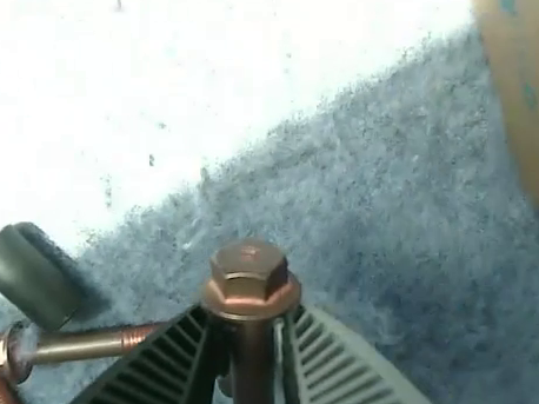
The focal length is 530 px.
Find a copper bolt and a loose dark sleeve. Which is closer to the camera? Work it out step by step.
Copper bolt: at (252, 352), depth ≈ 11.2 cm
Loose dark sleeve: at (27, 272), depth ≈ 16.4 cm
Comparison: 11.2 < 16.4
Closer to the camera: copper bolt
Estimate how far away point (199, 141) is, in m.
0.160
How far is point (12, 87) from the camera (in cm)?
15.7
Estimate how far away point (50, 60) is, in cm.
15.3
